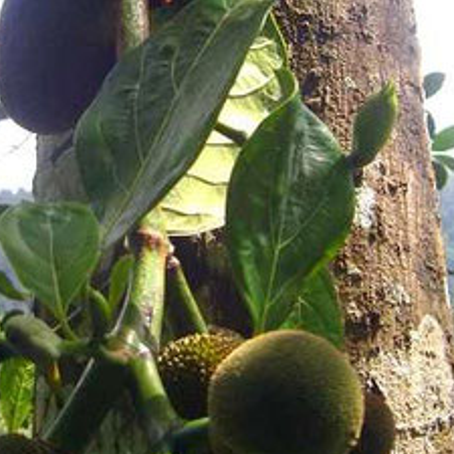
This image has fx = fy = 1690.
distance camera the large glossy leaf at pixel (164,105)
Answer in centimeters. Format: JSON
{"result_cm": 98.9}
Give the 3D distance separating the jackfruit stem at pixel (182,301) and the dark leaf at pixel (285,210). Answer in centimeters. Format: JSON
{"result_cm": 15.1}
Estimate the distance that separates the large glossy leaf at pixel (164,105) and the surface at (309,420). Answer in centimeters. Format: JSON
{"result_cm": 22.6}
what depth is the dark leaf at pixel (285,210) at
Answer in centimeters. Format: JSON
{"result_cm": 97.5}
What depth would a depth sensor at the camera report for the jackfruit stem at pixel (182,301) (centimeters)? Format: JSON
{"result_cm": 110.8}
Give me the direct distance from the surface at (259,412) to the surface at (311,192). Answer in centimeters. Format: JSON
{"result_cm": 17.2}
From this vantage point, how far off is the surface at (259,412) (centimeters)? Format: JSON
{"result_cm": 87.3}
